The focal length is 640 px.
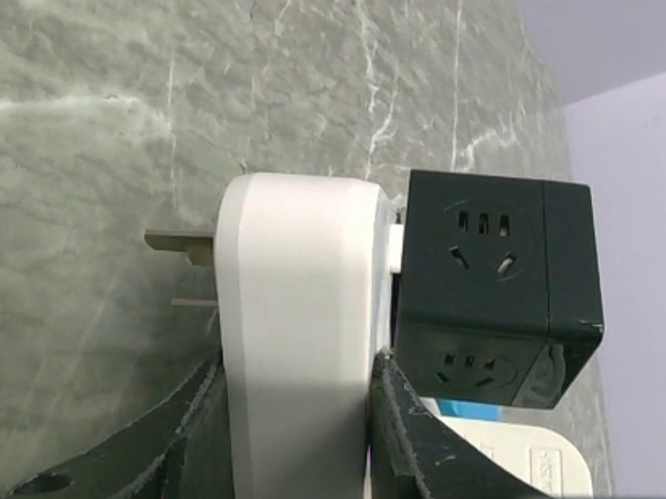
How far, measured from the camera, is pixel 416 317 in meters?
0.18

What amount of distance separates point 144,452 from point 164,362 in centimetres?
8.9

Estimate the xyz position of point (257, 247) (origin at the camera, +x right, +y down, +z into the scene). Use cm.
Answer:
(-1.4, 0.0, 11.6)

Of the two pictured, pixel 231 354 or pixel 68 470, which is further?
pixel 231 354

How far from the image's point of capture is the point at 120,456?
0.274 feet

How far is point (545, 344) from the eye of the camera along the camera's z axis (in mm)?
179

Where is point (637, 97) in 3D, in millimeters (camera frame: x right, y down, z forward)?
(383, -190, 806)

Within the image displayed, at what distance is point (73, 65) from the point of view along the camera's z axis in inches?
6.64

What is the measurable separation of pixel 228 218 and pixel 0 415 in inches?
2.59

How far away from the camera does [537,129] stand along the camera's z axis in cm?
65.6

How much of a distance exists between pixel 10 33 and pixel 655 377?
70.7 centimetres

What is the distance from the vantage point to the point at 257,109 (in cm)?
23.7

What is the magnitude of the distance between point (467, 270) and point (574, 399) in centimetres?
44.0

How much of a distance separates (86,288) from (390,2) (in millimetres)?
283

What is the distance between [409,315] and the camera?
0.583ft

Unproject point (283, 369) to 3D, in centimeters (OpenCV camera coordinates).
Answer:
(-1.0, 2.4, 12.5)

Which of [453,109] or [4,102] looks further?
[453,109]

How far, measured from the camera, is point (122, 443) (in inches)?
3.53

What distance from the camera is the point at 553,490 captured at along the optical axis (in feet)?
0.54

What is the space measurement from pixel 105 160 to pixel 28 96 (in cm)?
2.4

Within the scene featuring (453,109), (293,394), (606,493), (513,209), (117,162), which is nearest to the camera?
(293,394)

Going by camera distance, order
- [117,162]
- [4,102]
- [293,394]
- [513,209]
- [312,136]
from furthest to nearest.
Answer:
[312,136] > [513,209] > [117,162] > [4,102] > [293,394]

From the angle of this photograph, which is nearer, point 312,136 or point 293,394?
point 293,394
